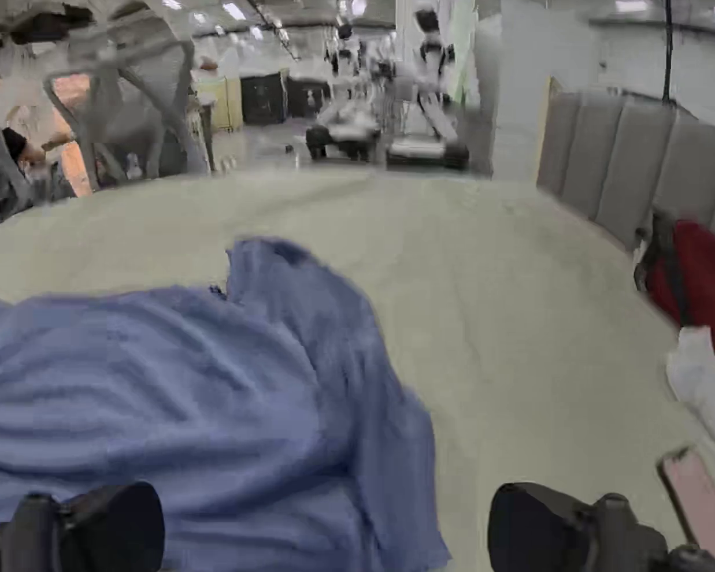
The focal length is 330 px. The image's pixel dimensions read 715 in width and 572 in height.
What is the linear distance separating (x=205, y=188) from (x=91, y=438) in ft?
2.362

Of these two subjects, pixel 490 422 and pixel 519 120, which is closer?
pixel 490 422

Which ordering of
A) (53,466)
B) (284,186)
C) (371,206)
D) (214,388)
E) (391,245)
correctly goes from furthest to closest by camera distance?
(284,186) > (371,206) > (391,245) > (214,388) > (53,466)

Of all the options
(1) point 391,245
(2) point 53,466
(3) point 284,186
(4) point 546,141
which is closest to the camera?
(2) point 53,466

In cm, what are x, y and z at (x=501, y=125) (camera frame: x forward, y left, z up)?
(256.9, -128.3, 144.4)

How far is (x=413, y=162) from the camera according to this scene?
267.0cm

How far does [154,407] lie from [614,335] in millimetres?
524

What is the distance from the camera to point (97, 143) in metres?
0.849

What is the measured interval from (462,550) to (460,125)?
12.279ft

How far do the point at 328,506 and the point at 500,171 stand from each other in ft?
10.418

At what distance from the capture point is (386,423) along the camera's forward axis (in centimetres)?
20.9

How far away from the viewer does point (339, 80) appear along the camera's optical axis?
306.1cm

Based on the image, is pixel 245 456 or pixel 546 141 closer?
pixel 245 456

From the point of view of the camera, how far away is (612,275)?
19.69 inches

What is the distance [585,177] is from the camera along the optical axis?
28.70 inches

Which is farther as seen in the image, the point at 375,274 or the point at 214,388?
the point at 375,274

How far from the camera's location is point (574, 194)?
2.557 feet

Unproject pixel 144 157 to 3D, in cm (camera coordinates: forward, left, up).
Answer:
(95.5, 73.4, 48.2)

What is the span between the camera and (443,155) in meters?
2.602

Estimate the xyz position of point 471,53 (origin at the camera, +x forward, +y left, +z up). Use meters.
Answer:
(2.805, -1.224, 2.452)

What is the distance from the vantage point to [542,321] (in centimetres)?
36.5

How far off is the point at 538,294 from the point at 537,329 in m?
0.087

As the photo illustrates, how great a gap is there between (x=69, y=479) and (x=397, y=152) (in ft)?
9.465
